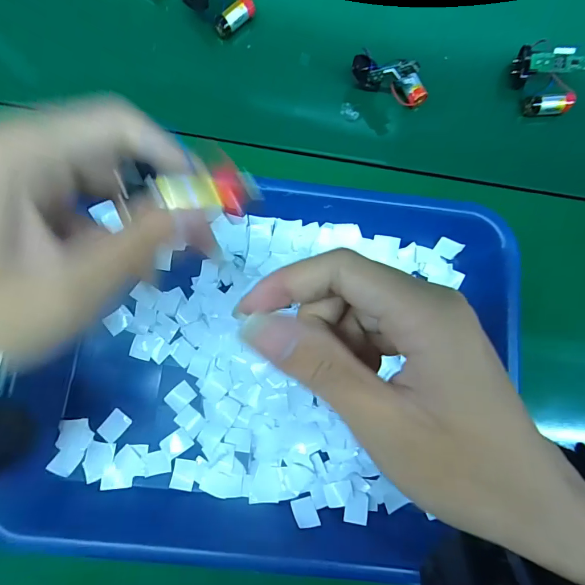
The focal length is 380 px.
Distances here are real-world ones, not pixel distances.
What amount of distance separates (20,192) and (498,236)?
0.28m

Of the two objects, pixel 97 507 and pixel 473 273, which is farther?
pixel 473 273

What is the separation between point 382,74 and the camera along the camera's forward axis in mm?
299

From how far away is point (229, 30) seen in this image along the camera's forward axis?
12.70 inches

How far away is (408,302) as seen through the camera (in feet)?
0.40

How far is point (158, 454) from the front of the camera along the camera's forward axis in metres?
0.26

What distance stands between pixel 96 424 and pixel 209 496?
0.311 ft

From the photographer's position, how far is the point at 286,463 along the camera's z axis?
0.868ft

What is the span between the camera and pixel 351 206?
0.28 meters

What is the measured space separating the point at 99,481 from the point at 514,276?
32.1 centimetres

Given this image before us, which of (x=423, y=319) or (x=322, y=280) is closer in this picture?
(x=423, y=319)

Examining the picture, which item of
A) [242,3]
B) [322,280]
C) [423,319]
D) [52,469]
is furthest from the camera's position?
[242,3]

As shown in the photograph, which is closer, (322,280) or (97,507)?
(322,280)

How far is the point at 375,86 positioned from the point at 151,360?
0.29 m

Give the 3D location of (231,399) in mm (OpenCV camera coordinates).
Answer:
(-43, 76, 269)

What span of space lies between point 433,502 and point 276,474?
15.7cm

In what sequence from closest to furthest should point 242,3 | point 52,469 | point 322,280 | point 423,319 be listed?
point 423,319 → point 322,280 → point 52,469 → point 242,3

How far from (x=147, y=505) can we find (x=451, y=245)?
11.41 inches

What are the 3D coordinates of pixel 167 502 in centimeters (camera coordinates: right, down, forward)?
(-8.6, 14.5, 26.2)

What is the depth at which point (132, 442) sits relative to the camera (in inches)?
10.48

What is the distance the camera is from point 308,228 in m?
0.29

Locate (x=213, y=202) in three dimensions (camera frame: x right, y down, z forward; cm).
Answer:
(-3.0, -3.5, 14.5)

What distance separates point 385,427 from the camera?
0.12 meters
